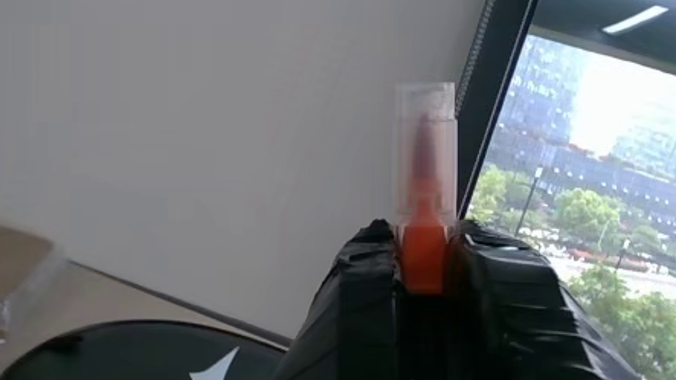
The true length of the orange-ended pen, not its pixel size, is 3.1 centimeters.
The distance from the camera to the orange-ended pen comes out to 9.0 centimeters.
